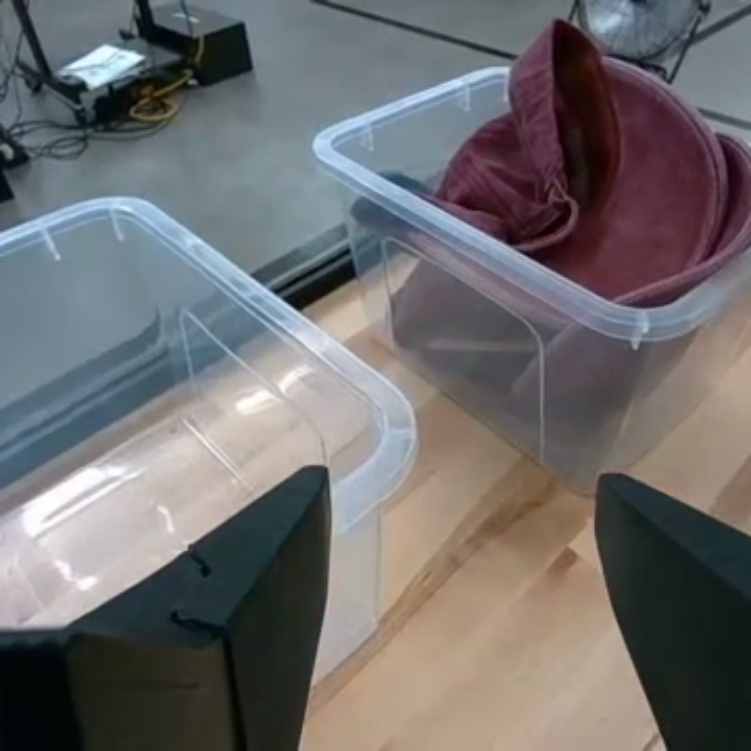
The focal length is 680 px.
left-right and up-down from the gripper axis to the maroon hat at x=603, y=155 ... 4 in to the right, 2 in up.
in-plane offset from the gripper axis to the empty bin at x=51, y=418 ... 9 in to the left, 4 in down.
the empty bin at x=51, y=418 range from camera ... 16 in.
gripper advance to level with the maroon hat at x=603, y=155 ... 13 in.
